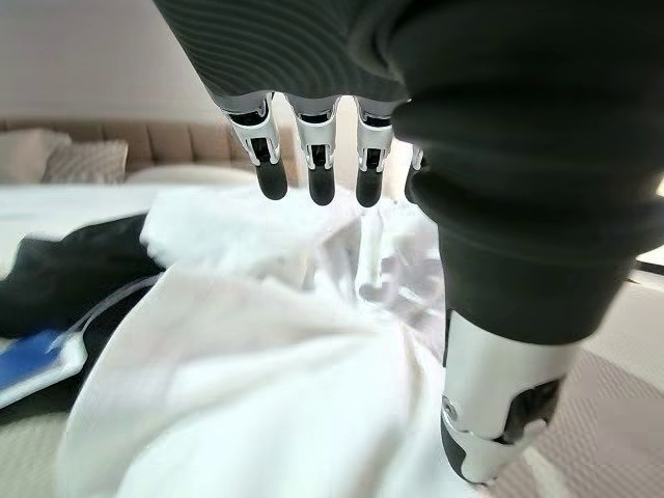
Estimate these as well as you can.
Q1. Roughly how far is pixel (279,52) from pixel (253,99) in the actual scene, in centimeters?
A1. Approx. 5.1 cm.

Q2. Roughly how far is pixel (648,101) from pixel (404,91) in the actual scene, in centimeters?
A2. Approx. 5.0 cm.

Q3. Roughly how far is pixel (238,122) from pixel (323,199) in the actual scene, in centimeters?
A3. Approx. 6.3 cm.

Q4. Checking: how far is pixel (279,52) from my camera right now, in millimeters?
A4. Approx. 72 mm.

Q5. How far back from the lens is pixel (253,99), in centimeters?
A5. Approx. 11.8 cm.

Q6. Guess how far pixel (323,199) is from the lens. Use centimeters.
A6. Approx. 18.5 cm.

